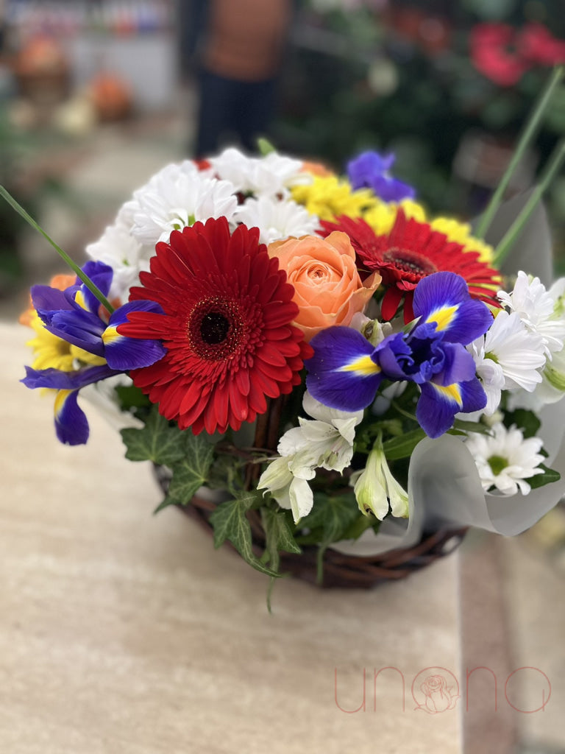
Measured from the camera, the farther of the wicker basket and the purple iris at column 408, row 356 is the wicker basket.
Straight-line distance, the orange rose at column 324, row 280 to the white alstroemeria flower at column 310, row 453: 87mm.
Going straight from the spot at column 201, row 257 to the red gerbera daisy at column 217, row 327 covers 35mm.
